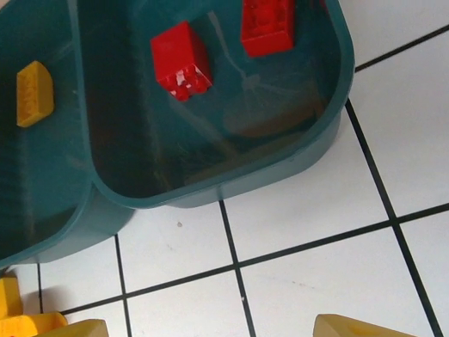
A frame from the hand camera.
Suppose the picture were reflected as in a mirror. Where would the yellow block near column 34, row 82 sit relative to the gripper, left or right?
Right.
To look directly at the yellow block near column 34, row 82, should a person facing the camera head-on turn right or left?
Right.
